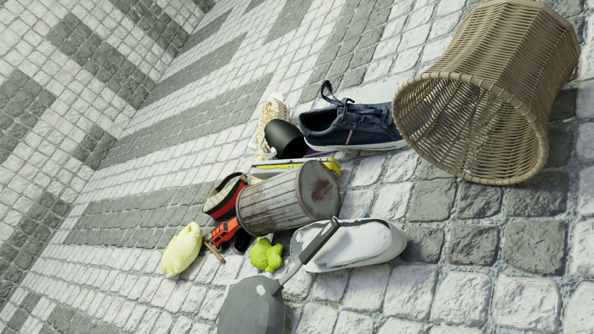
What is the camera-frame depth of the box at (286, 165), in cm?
96.5
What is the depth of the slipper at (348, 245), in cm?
76.3
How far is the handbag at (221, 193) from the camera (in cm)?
120.1
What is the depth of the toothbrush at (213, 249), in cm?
111.6
